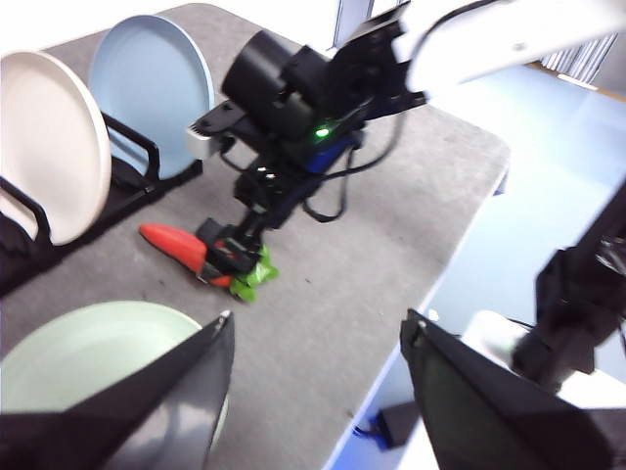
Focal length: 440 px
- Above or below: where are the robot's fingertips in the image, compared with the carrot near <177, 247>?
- Below
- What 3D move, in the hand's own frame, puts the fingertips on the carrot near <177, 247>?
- Left: 0.160 m, down: 0.115 m and forward: 0.349 m
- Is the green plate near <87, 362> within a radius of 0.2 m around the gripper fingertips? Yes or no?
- No
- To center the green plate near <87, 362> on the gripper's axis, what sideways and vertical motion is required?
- Left: 0.216 m and down: 0.184 m
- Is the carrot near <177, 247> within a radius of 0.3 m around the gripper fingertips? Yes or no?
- No
